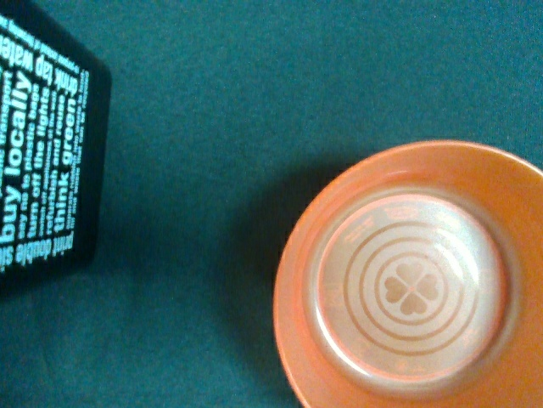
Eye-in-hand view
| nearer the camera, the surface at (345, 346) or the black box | The black box |
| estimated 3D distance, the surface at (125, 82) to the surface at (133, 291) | 9.3 cm |
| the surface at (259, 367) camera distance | 23.1 cm |
